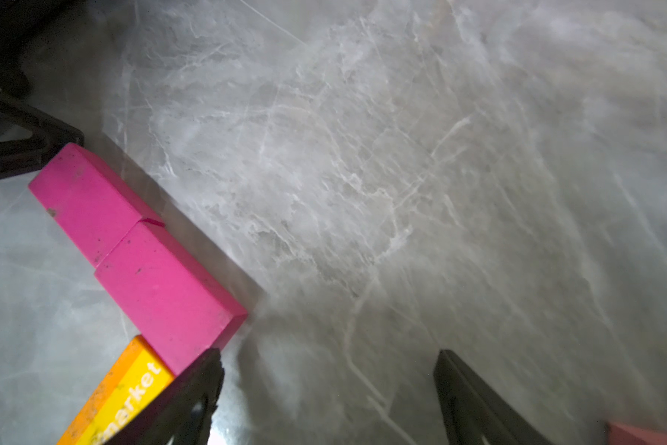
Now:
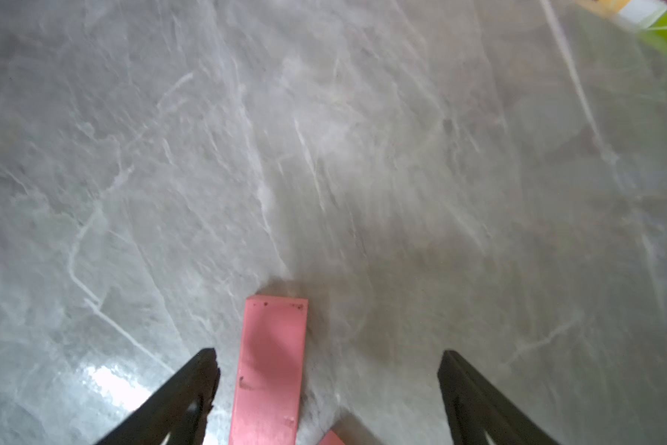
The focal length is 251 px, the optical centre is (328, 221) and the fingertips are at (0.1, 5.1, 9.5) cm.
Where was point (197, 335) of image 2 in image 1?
out of view
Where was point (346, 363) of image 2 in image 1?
out of view
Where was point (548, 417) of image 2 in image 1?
out of view
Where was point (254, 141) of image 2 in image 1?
[563, 200]
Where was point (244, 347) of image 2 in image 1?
out of view
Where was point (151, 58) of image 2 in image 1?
[418, 101]
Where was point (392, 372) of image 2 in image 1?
out of view
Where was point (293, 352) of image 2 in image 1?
out of view
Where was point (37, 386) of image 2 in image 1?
out of view
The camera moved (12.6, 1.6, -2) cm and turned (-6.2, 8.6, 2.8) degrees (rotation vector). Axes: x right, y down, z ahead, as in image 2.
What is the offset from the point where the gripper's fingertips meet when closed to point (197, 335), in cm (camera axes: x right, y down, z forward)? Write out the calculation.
Same point in image 1: out of view, so can't triangulate
Estimated depth: about 12.6 cm
Right of the camera: about -6.5 cm
Down from the camera: about 5.3 cm
Offset = (right, down, depth) - fingertips = (-6.5, 5.3, 12.6) - (0.1, 5.1, 9.5) = (-6.6, 0.2, 3.1) cm
Between the fingers? no
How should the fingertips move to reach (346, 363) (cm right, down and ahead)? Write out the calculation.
Same point in image 1: out of view, so can't triangulate
Estimated depth: about 12.7 cm
Right of the camera: about 0.9 cm
Down from the camera: about 6.7 cm
Offset = (right, down, depth) - fingertips = (0.9, 6.7, 12.7) - (0.1, 5.1, 9.5) = (0.8, 1.6, 3.2) cm
Between the fingers? no
